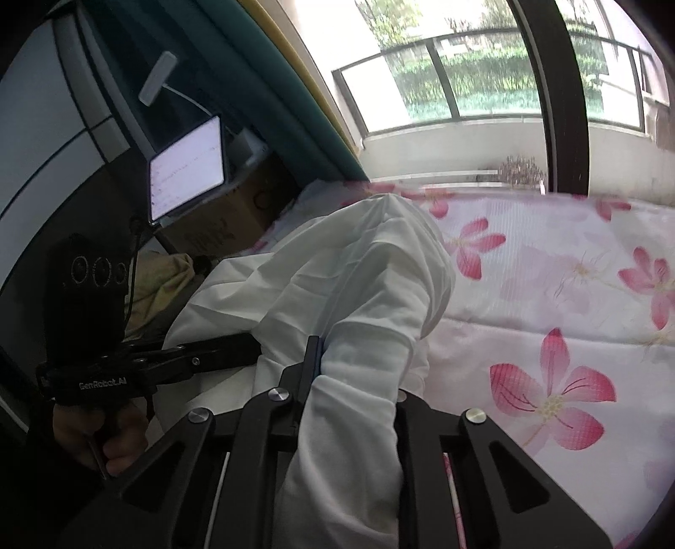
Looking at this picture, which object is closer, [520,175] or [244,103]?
[244,103]

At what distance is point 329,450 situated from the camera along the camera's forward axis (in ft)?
0.23

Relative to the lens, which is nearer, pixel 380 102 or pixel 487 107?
pixel 487 107

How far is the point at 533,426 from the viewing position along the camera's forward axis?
0.12m

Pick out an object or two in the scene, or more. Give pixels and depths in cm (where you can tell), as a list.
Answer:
- lit tablet (186,169): 42.3 cm
- cardboard box (236,211): 43.6 cm
- white garment (346,270)

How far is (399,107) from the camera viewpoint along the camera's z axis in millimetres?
1592

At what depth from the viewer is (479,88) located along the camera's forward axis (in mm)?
1163

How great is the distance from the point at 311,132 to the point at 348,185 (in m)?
0.12

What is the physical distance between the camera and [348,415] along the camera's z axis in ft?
0.24

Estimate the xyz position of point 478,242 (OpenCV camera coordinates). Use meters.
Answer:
(0.167, -0.044, 0.268)

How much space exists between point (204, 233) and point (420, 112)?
177.9 centimetres

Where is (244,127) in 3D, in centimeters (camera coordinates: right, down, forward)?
(-19.0, -32.2, 45.7)

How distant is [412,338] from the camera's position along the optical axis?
0.09m

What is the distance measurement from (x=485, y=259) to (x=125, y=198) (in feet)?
2.37

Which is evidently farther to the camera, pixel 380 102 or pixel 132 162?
pixel 380 102

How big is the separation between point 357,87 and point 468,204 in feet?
6.20

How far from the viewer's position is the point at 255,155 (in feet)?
1.55

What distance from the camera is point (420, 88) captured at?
4.549 ft
